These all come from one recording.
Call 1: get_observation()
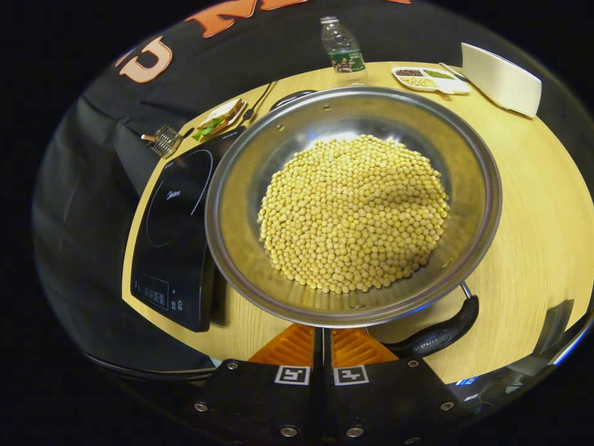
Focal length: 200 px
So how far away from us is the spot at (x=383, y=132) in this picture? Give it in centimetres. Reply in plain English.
Depth: 19.8 cm.
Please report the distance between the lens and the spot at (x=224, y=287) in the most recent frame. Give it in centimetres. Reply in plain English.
Depth: 24.3 cm.
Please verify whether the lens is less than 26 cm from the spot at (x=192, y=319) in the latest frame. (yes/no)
Yes.
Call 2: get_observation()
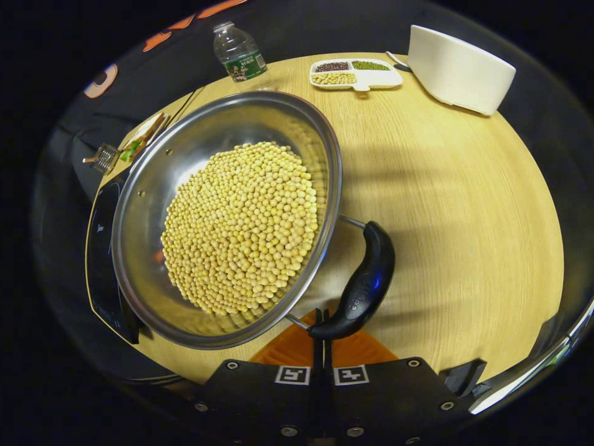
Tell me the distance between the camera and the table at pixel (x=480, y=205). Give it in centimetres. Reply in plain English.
Somewhere near 13.9 cm.
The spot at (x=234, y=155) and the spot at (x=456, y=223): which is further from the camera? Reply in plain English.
Looks like the spot at (x=234, y=155).
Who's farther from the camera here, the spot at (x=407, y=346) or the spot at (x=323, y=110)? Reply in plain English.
It would be the spot at (x=323, y=110).
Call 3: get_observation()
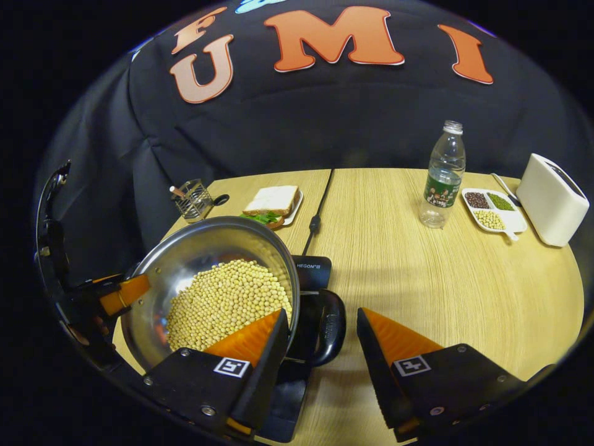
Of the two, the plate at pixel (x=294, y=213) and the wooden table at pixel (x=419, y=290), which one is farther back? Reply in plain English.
The plate, it's more distant.
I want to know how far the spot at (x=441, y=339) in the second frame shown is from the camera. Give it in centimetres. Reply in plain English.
Looks like 11.4 cm.
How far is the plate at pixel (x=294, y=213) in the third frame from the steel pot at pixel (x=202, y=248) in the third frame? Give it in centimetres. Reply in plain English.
It's about 19.2 cm.
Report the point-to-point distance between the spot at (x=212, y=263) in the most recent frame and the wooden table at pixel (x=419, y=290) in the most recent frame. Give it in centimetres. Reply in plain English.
approx 28.1 cm
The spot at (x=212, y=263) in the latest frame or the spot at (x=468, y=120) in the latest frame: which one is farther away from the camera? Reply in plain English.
The spot at (x=468, y=120) in the latest frame, by depth.
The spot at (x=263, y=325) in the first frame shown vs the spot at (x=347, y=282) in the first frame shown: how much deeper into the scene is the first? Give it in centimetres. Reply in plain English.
4.4 cm, approximately.
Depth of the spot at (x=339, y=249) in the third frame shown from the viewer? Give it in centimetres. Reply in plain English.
29.1 cm from the camera.
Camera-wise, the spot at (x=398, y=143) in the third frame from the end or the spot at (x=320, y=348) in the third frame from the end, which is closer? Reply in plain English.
The spot at (x=320, y=348) in the third frame from the end, I think.
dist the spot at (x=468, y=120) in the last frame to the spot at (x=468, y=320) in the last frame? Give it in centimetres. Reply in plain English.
They're about 55.9 cm apart.
